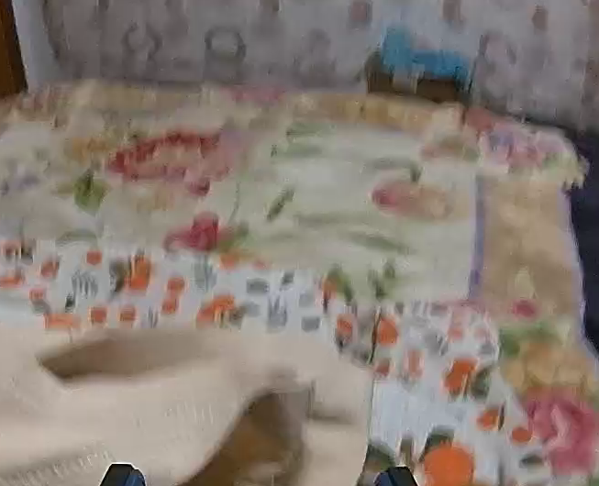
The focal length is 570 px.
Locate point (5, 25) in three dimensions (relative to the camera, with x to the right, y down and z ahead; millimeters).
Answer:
(-1080, -877, 1892)

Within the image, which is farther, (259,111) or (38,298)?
(259,111)

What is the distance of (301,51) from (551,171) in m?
1.10

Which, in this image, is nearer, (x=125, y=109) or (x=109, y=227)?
(x=109, y=227)

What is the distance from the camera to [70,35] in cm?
200.7

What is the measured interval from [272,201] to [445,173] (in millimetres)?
312

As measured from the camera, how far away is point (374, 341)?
57.8 centimetres

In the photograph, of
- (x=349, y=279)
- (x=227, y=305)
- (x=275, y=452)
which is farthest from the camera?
(x=349, y=279)

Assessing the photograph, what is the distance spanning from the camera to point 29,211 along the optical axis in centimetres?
88.2

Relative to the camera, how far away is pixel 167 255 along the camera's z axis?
0.64 meters

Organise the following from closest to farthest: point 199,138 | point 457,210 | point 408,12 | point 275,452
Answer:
point 275,452
point 457,210
point 199,138
point 408,12

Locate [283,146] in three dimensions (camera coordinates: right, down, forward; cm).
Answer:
(-2.7, -18.0, 106.2)

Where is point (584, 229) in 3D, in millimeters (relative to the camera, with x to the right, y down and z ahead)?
(460, -37, 857)

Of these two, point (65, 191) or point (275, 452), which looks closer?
point (275, 452)

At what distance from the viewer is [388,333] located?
589 mm

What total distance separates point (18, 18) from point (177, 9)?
685 mm

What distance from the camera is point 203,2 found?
1856 mm

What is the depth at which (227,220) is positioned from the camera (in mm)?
840

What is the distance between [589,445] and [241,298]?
389mm

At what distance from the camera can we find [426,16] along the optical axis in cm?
172.9

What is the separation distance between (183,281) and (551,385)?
1.356ft

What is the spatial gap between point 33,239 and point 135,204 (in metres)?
0.17

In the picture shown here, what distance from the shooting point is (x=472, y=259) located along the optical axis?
0.77 meters
